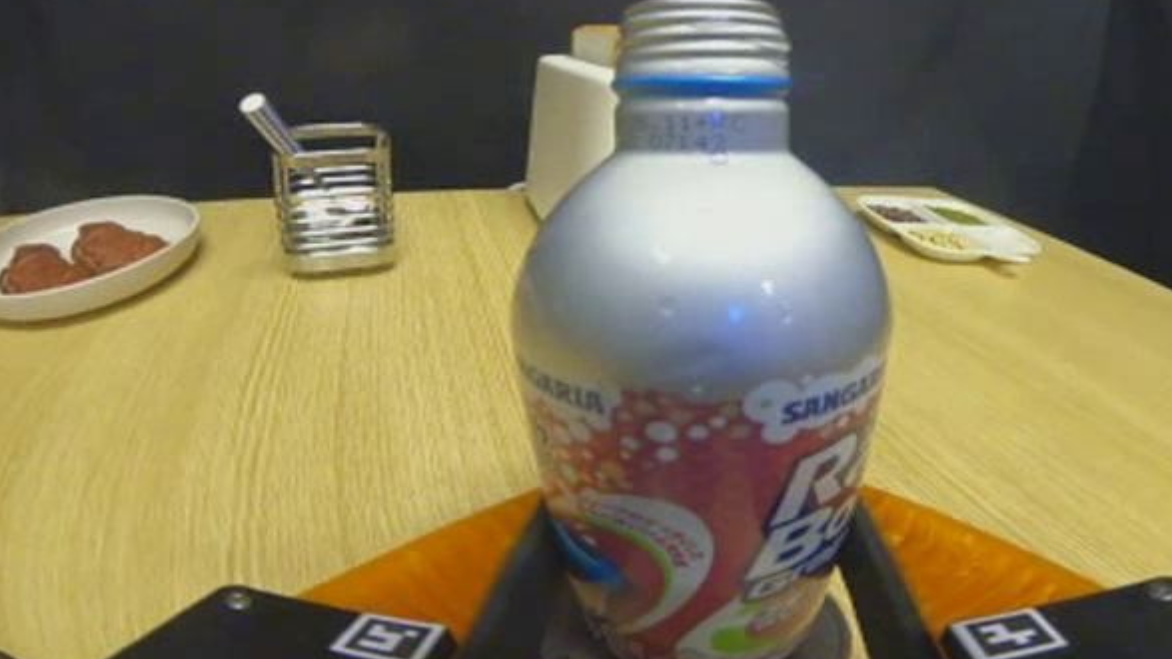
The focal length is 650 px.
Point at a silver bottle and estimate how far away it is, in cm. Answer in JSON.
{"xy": [705, 284], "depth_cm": 8.6}
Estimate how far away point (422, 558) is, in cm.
10.4
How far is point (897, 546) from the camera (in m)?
0.106
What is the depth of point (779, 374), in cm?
8.7
